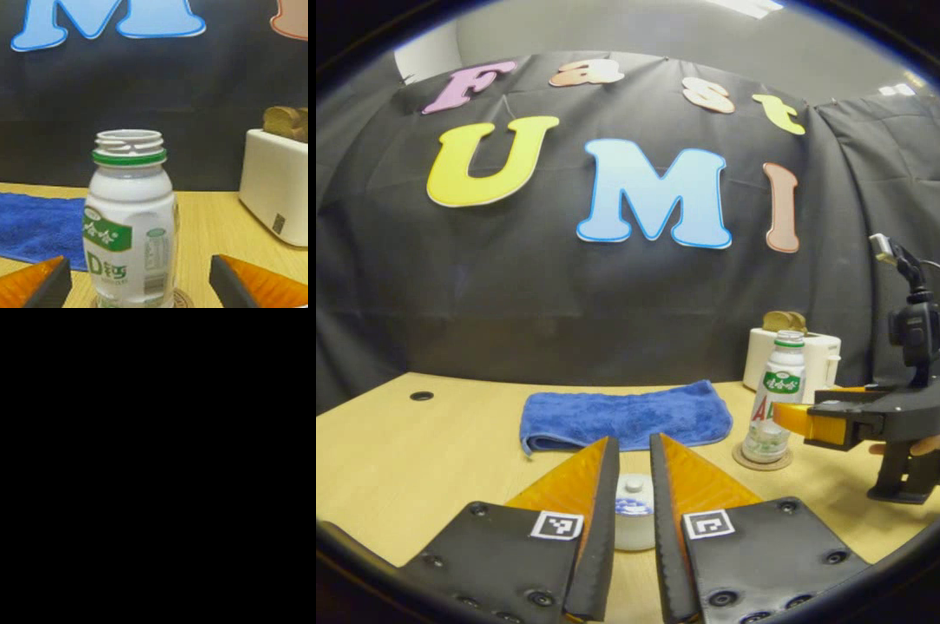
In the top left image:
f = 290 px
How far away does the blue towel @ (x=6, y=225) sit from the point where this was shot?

30 centimetres

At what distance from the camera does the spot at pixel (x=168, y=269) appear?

17 centimetres

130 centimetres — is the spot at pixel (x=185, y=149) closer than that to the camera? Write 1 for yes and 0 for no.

1

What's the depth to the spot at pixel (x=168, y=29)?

45 centimetres

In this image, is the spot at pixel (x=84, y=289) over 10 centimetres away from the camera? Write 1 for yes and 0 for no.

1

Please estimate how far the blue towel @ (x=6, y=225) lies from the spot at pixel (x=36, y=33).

40 centimetres

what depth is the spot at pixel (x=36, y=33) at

47 centimetres

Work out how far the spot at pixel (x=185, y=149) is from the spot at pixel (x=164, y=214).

36 centimetres

